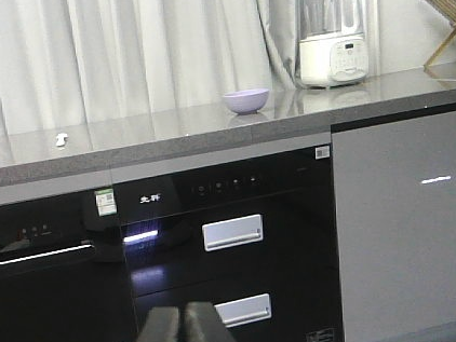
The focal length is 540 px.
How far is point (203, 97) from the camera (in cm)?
195.4
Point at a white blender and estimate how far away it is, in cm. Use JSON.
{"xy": [333, 48], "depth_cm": 178.7}
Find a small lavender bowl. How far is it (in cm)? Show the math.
Location: (244, 101)
Endpoints: (225, 104), (266, 99)
Apparent span = √((266 − 225)² + (104 − 99)²) = 41 px
Physical span ≈ 11.4 cm
Distance = focal length × physical span ÷ apparent span = 540 × 11.4 ÷ 41 = 150.1 cm
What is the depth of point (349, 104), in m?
1.427
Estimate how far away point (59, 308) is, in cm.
137.7
